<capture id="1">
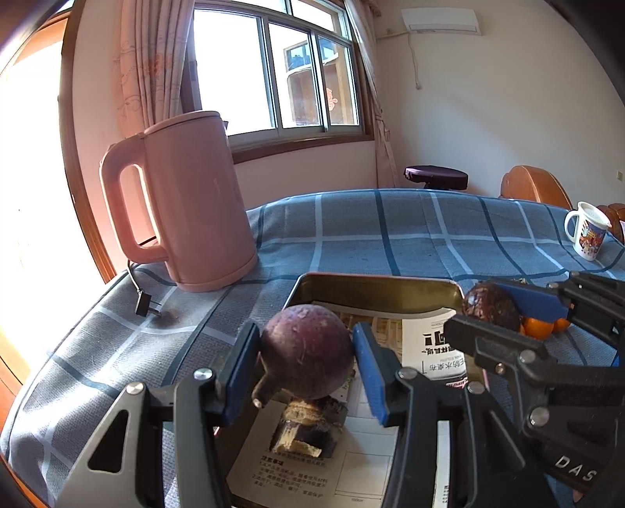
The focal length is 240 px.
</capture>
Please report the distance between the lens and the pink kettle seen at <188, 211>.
10.3 in.
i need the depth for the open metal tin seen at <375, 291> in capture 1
8.5 in.
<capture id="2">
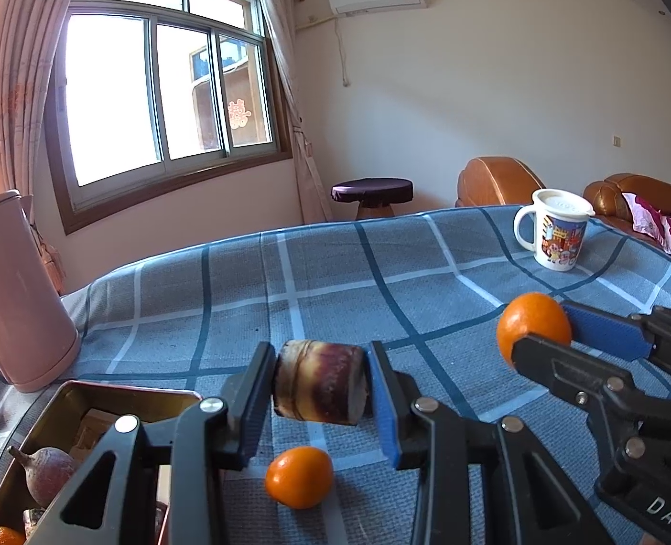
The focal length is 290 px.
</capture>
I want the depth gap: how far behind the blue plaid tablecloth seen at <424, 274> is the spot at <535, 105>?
53.1 in.
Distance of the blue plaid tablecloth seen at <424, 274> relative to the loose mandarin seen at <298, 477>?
11.2 in.
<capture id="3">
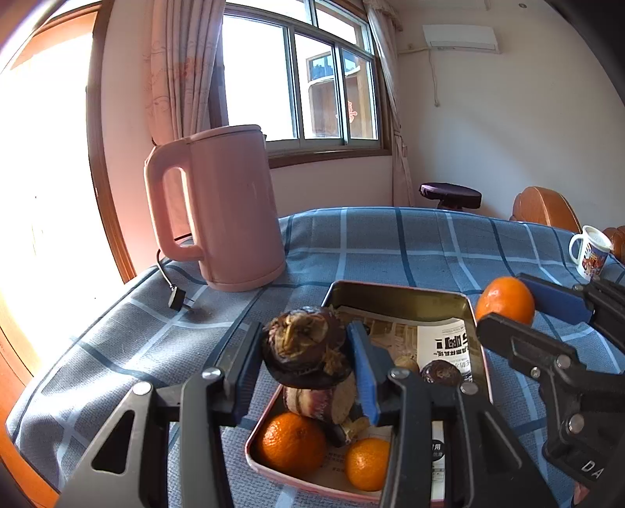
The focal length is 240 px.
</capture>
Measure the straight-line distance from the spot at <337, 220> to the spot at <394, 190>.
84.7 in.
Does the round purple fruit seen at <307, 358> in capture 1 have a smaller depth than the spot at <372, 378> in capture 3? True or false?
False.
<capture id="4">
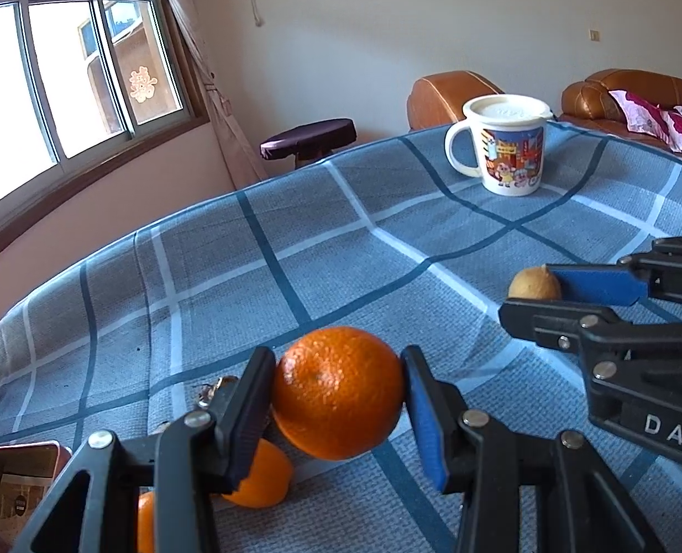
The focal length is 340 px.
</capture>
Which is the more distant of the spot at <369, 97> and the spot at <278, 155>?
The spot at <369, 97>.
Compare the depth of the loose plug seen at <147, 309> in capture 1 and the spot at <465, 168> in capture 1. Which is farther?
The spot at <465, 168> in capture 1.
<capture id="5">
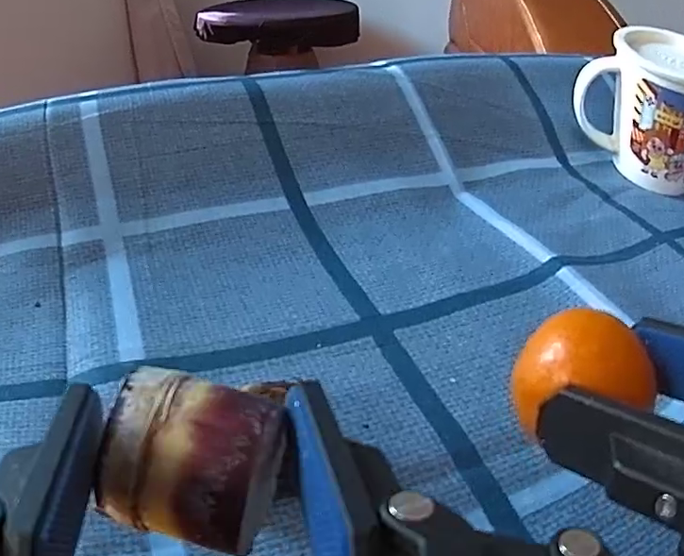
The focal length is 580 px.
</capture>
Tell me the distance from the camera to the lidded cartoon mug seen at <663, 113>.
13.3 in.
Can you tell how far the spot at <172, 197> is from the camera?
12.2 in.
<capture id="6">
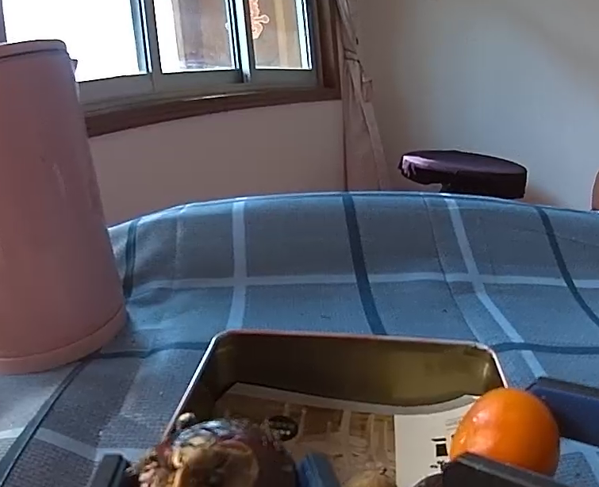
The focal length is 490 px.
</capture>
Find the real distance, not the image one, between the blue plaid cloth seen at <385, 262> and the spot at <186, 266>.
7.0 in.
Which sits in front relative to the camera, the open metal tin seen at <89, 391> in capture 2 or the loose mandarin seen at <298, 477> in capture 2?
The loose mandarin.
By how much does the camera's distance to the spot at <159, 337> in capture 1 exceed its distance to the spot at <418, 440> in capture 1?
7.0 in.
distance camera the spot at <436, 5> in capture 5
88.7 in.
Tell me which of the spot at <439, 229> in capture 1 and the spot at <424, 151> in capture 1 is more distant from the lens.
The spot at <424, 151> in capture 1.
